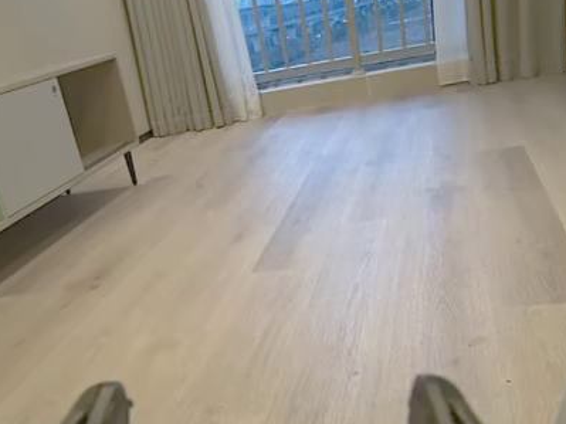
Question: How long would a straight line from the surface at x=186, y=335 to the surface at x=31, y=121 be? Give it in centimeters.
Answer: approximately 100.6 cm

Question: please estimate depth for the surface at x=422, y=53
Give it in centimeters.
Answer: approximately 374.9 cm

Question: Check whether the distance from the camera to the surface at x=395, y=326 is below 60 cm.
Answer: no

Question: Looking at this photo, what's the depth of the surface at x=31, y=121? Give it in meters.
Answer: approximately 2.089 m

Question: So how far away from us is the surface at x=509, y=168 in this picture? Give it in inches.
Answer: approximately 82.8 in

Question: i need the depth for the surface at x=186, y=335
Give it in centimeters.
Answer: approximately 141.4 cm

